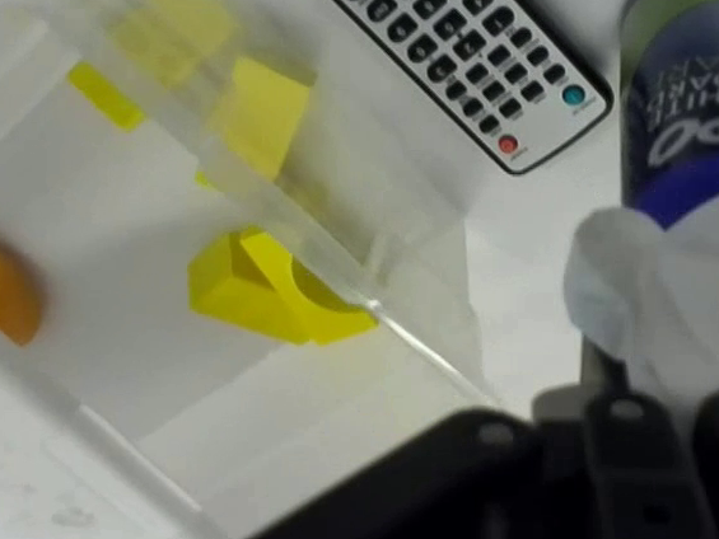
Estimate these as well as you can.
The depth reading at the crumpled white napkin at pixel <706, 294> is fifteen centimetres.
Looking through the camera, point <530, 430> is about twelve centimetres away.
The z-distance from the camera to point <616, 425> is twelve centimetres.
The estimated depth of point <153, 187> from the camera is forty-one centimetres.
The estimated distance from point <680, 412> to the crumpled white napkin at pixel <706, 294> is three centimetres.
